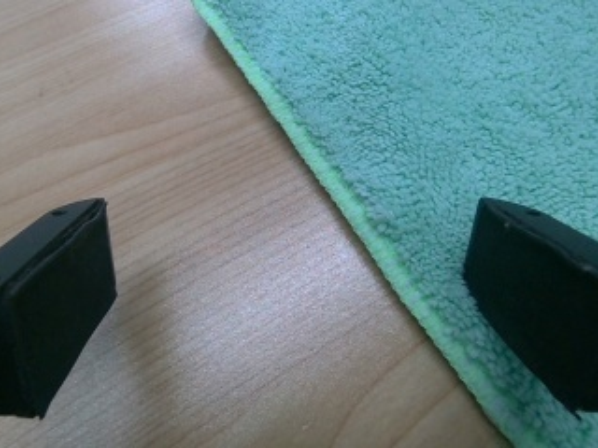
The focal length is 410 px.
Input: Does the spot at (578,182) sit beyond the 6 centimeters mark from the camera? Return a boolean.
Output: true
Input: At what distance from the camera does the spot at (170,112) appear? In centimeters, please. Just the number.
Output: 12.7
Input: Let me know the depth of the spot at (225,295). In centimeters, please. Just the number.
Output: 10.2
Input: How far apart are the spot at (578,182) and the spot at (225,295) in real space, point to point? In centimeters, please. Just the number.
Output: 9.2
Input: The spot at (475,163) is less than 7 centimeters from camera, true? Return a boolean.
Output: false
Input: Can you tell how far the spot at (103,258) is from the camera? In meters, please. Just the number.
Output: 0.083
